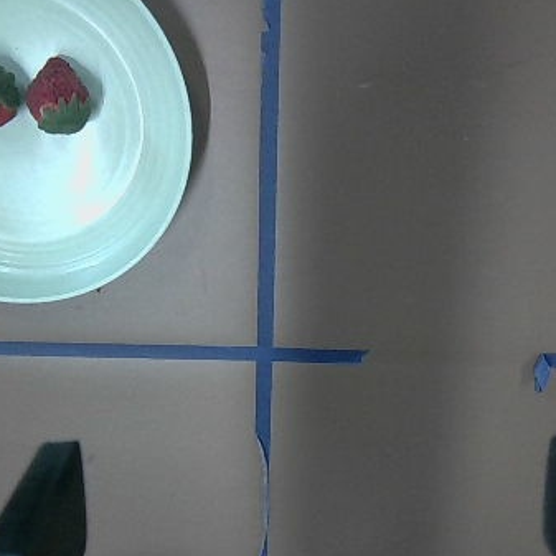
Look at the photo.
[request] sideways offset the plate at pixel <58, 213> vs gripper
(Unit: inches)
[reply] Left by 5.1in
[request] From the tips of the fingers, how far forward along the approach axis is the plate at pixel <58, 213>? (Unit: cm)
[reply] 28.3cm
